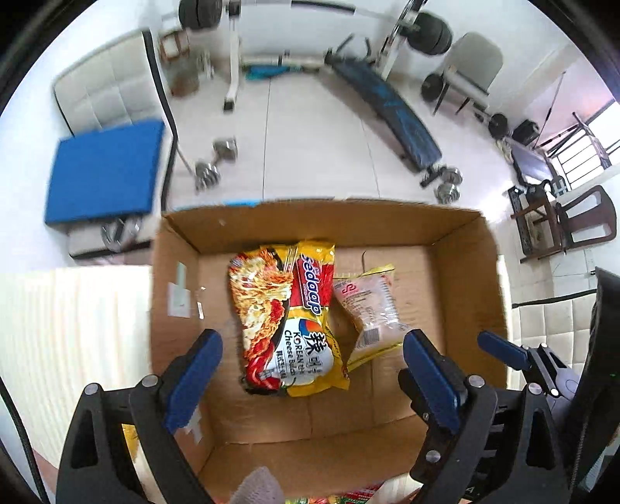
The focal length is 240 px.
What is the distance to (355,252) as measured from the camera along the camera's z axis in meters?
0.297

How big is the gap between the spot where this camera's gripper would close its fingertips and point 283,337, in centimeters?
10.7

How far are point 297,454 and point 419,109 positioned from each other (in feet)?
6.655

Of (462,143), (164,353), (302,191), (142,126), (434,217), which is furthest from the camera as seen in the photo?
(462,143)

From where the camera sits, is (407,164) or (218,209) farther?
(407,164)

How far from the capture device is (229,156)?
3.467ft

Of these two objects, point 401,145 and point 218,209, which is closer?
point 218,209

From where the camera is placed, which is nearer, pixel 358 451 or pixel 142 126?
pixel 358 451

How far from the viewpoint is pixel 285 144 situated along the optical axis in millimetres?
1155

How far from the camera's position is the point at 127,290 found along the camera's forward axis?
247 mm

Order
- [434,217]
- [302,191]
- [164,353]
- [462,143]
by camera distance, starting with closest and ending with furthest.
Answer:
[164,353], [434,217], [302,191], [462,143]

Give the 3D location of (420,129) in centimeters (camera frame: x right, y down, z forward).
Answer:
(65.9, -79.8, 117.4)

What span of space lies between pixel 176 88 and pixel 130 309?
1.642m

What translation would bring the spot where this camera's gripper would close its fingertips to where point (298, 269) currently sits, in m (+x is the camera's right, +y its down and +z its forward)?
(-0.014, -0.026, 0.120)

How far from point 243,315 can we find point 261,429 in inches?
5.79

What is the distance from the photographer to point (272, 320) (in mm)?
228

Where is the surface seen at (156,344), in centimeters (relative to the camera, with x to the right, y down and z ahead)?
(-12.1, 6.5, 14.8)

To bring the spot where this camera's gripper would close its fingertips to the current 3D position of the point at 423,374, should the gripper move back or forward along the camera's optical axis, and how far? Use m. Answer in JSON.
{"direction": "back", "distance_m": 0.048}

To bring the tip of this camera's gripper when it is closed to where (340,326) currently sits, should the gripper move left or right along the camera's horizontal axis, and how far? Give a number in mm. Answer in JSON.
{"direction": "right", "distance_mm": 33}

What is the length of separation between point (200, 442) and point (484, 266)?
0.362 m

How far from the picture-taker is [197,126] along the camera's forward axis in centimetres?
111.0

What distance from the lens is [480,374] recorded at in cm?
21.3

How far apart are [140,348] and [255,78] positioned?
171.1 cm

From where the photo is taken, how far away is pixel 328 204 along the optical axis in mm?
187

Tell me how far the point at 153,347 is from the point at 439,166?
5.247 ft

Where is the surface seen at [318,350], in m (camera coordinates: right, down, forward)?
(0.006, 0.090, 0.228)

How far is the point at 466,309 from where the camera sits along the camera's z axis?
0.816ft
